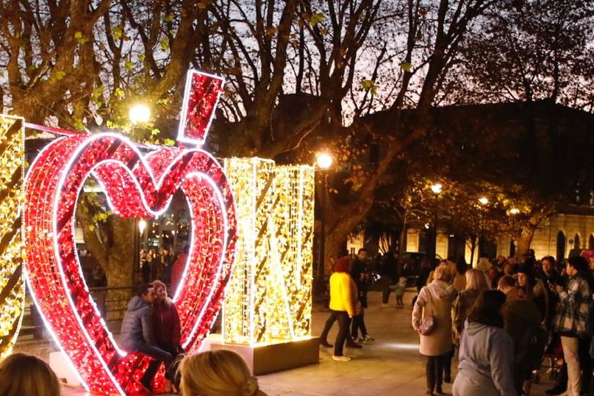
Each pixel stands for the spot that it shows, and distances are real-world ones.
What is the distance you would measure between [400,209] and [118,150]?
25938 mm

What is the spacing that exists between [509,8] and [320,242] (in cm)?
715

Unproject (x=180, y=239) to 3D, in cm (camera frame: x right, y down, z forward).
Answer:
(-574, 206, 5016)

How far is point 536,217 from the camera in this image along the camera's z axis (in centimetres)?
3721

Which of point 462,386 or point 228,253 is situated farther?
point 228,253

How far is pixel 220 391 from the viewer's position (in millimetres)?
2720

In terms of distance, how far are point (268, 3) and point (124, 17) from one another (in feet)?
9.47

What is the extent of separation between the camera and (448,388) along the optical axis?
13969 millimetres

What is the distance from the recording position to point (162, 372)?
12.0 m

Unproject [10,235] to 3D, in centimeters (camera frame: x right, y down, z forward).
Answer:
(-285, 36, 1000)

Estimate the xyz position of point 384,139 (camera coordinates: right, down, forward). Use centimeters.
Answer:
(208, -137, 2531)

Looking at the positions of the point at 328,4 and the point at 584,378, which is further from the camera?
the point at 328,4

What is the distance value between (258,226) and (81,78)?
320 cm

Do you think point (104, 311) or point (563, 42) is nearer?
point (104, 311)

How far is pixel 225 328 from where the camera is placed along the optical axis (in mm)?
14523

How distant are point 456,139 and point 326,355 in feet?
39.5

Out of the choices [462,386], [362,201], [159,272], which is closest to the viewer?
[462,386]

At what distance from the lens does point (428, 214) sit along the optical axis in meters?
35.1

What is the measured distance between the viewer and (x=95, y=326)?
11215 millimetres

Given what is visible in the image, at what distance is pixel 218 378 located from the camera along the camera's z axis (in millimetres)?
2719

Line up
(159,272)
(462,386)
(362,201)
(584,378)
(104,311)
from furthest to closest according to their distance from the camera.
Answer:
(159,272) > (362,201) > (104,311) > (584,378) > (462,386)

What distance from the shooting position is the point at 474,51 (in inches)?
1301

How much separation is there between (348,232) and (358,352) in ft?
26.0
